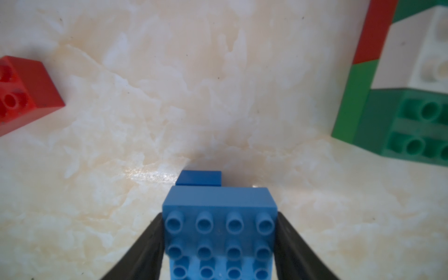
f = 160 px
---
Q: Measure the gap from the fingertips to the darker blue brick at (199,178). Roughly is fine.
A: 3 cm
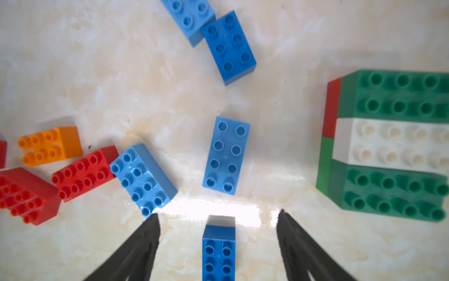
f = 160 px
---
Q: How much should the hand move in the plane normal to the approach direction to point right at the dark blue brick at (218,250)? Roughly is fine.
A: 0 cm to the left and 6 cm down
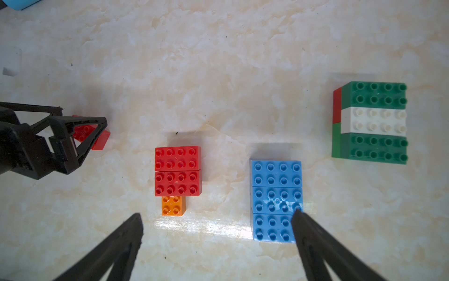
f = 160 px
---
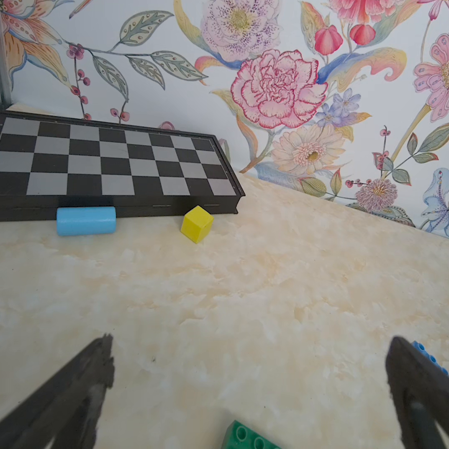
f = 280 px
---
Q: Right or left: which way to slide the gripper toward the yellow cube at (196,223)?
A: Left
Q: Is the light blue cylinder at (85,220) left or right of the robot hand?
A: Left
